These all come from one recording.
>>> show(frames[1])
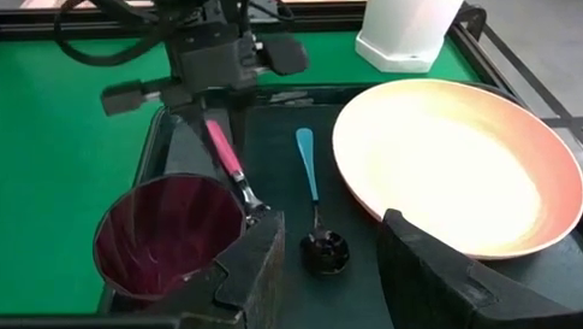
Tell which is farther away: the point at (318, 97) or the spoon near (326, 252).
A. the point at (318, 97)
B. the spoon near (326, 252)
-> A
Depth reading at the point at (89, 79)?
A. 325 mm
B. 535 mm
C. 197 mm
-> B
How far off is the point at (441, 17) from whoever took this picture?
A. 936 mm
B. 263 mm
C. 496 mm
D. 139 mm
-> C
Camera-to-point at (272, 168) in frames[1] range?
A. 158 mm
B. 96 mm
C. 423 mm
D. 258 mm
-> C
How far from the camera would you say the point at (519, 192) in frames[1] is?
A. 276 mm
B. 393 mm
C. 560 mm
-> B
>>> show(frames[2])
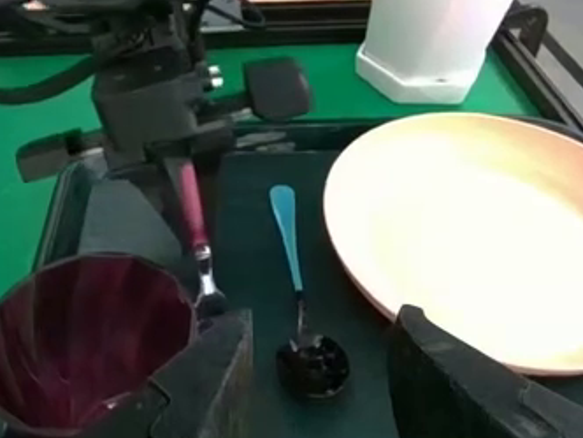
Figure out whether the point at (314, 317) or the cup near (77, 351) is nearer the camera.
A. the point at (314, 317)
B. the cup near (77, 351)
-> B
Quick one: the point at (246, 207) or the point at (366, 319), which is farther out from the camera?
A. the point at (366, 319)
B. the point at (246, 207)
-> B
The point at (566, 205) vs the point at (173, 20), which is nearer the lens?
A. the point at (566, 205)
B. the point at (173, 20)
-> B
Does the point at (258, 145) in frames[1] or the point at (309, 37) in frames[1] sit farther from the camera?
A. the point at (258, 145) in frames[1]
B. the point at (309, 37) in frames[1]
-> B
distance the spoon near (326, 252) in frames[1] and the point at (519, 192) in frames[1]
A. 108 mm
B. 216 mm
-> B
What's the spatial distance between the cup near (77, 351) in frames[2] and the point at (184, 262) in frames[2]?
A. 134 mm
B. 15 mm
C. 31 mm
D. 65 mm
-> A
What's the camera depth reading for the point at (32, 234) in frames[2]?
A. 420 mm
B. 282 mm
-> A
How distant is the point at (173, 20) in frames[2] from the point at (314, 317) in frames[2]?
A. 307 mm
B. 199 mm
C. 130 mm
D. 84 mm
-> B
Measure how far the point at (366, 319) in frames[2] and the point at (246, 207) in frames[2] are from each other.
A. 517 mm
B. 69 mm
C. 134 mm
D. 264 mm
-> C
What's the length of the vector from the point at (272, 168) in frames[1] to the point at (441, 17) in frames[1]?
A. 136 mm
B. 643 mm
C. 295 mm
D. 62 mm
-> C
